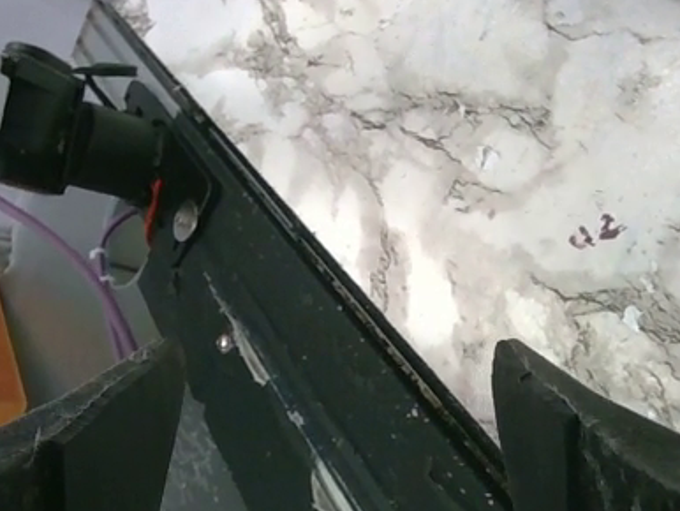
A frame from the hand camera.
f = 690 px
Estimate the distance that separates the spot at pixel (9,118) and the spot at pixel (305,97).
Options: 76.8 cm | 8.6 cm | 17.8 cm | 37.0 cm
17.8 cm
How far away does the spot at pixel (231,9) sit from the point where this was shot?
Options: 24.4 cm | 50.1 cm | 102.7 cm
50.1 cm
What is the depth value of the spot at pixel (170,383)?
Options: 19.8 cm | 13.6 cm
13.6 cm
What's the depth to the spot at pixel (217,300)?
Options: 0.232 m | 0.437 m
0.437 m
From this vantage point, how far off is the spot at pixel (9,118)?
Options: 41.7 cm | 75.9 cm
41.7 cm
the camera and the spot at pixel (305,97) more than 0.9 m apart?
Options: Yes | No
No
